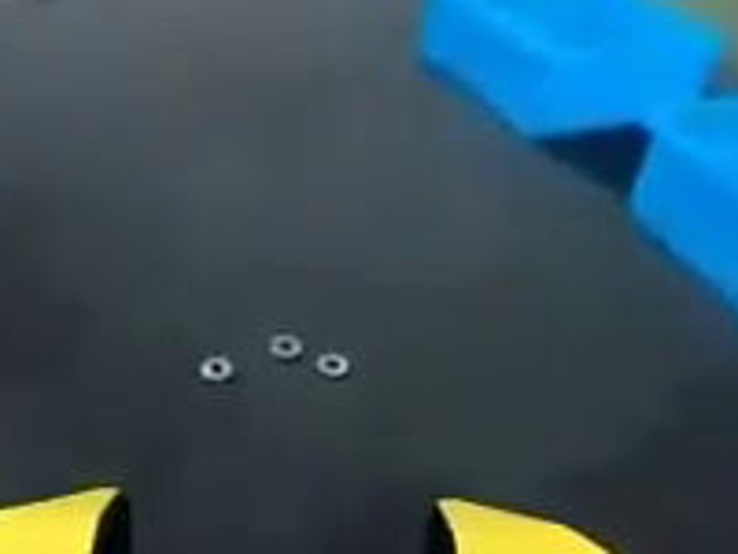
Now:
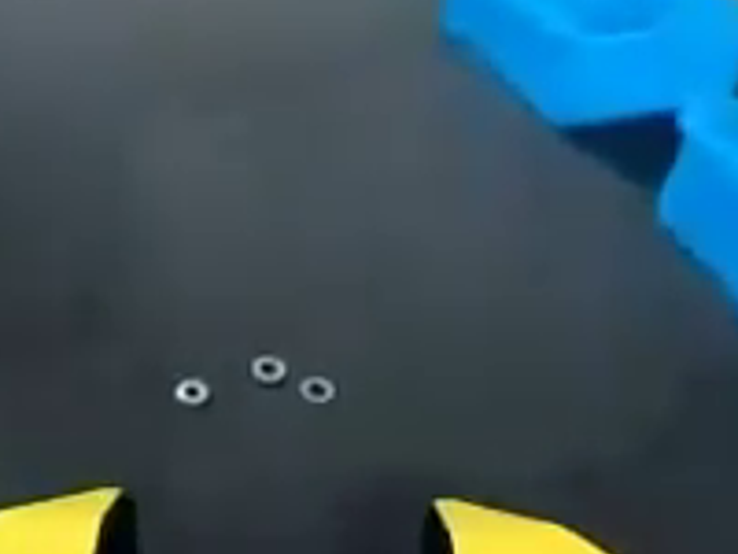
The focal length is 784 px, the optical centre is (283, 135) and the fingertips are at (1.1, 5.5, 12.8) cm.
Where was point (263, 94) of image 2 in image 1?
[260, 115]
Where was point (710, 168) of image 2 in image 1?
[678, 163]
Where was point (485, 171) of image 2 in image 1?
[467, 185]
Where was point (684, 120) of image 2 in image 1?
[651, 123]
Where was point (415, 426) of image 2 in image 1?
[411, 421]
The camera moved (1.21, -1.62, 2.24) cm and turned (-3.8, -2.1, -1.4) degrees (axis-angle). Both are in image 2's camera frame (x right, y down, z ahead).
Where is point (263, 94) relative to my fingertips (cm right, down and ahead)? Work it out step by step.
Same point in image 1: (260, 115)
Lens distortion: small
Without the rotation = (260, 115) rotated by (3.8, 2.1, 1.4) degrees = (290, 63)
Disparity in y = 63 − 94 = -31 px
Pixels from centre = 63 − 135 = -72 px
Depth = (focal length × move down − pixels from centre × move ahead) / disparity = (784 × (-1.62) − (-72) × 2.24) / (-31) = (-1270.08 − (-161.28)) / (-31) = -1108.8 / (-31) = 35.8 cm
Right of the camera = (x − centre x) × depth / focal length = (263 − 283) × 35.8 / 784 = -0.9 cm
Down from the camera = (y − centre y) × depth / focal length = (94 − 135) × 35.8 / 784 = -1.9 cm
From the fingertips = (right, down, depth) − fingertips = (-0.9, -1.9, 35.8) − (1.1, 5.5, 12.8) = (-2.0, -7.4, 23.0) cm
Would closing now pinch that exact spot? no
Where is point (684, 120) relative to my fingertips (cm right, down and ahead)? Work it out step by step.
Same point in image 1: (651, 123)
Lens distortion: large, but it mostly cancels out here
Without the rotation = (651, 123) rotated by (3.8, 2.1, 1.4) degrees = (689, 80)
Disparity in y = 80 − 120 = -40 px
Pixels from centre = 80 − 135 = -55 px
Depth = (focal length × move down − pixels from centre × move ahead) / disparity = (784 × (-1.62) − (-55) × 2.24) / (-40) = (-1270.08 − (-123.2)) / (-40) = -1146.88 / (-40) = 28.7 cm
Right of the camera ≈ 16.1 cm
Down from the camera ≈ -0.6 cm
From the fingertips = (right, down, depth) − fingertips = (16.1, -0.6, 28.7) − (1.1, 5.5, 12.8) = (15.0, -6.1, 15.9) cm
Would closing now pinch that exact spot? no
